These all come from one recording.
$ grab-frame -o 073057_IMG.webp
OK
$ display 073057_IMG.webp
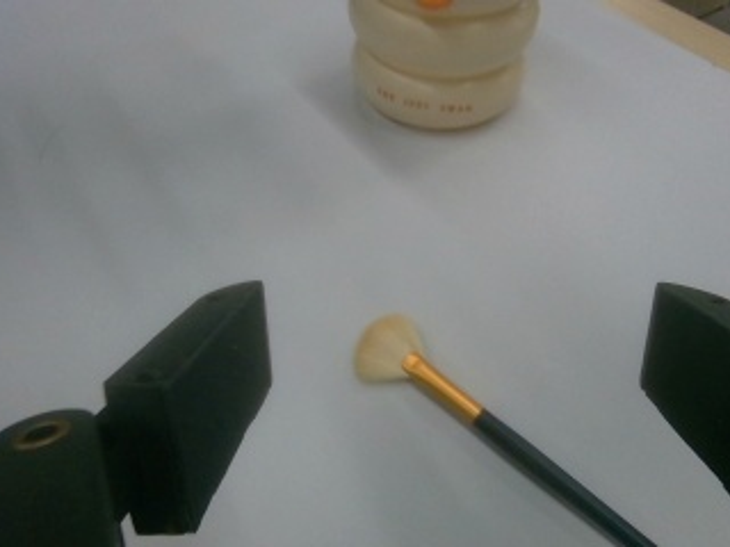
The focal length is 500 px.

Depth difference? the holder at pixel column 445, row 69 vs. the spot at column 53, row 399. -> about 53 millimetres
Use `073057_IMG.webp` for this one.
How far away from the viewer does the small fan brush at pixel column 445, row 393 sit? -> about 181 millimetres
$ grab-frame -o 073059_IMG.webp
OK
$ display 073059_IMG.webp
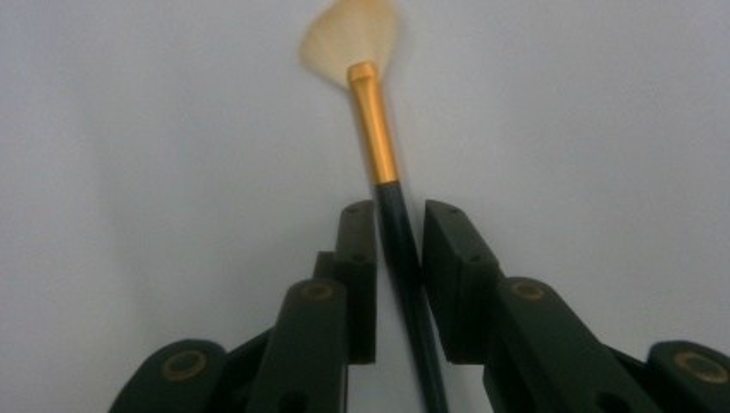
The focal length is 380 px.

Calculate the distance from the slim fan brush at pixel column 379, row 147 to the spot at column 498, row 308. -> about 56 millimetres
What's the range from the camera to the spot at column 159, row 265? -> about 110 millimetres
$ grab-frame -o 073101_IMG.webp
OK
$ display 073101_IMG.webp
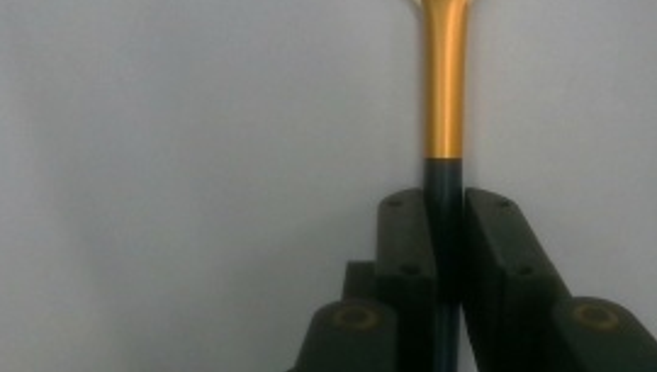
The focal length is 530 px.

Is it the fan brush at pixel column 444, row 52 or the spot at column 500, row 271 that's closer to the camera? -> the spot at column 500, row 271
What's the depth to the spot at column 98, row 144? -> about 112 millimetres
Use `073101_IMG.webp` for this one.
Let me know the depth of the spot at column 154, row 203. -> about 112 millimetres
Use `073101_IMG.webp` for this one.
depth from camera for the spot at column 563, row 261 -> about 104 millimetres
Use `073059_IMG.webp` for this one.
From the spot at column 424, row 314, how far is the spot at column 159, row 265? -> about 78 millimetres
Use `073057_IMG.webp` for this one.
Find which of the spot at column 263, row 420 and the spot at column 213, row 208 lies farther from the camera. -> the spot at column 213, row 208
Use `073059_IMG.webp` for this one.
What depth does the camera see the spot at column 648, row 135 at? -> about 112 millimetres
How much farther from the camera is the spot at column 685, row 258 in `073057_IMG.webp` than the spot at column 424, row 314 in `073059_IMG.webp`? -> 127 millimetres
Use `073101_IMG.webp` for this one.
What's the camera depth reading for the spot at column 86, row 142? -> about 112 millimetres
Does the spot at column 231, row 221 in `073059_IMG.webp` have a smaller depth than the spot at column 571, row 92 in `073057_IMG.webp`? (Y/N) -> Y
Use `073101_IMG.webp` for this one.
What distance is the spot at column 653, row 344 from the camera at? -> about 57 millimetres
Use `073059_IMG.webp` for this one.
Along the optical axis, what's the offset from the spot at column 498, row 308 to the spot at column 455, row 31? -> about 48 millimetres
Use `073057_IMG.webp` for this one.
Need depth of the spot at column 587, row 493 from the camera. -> about 159 millimetres
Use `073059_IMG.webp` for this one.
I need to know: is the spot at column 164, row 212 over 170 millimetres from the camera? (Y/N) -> N
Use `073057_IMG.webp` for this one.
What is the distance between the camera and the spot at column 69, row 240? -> about 239 millimetres
